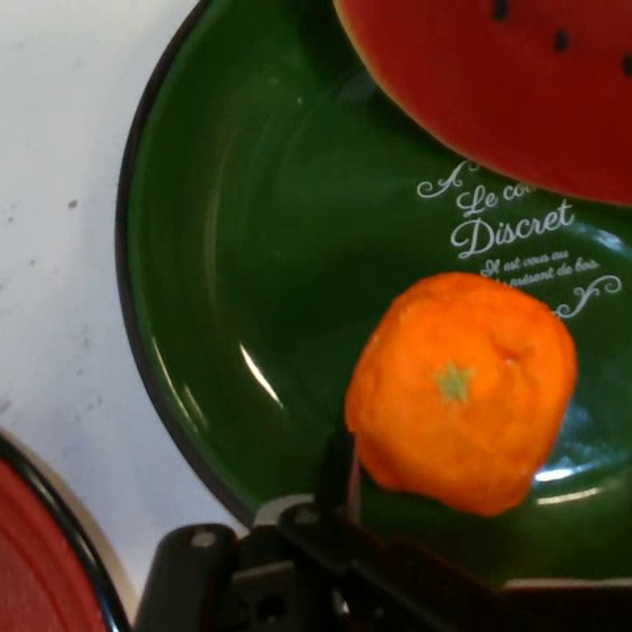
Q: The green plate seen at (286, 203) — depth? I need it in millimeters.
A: 254 mm
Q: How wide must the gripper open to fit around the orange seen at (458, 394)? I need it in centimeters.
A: 5.2 cm
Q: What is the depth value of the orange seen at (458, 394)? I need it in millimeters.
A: 191 mm
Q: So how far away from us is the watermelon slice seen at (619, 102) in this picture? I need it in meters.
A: 0.211 m
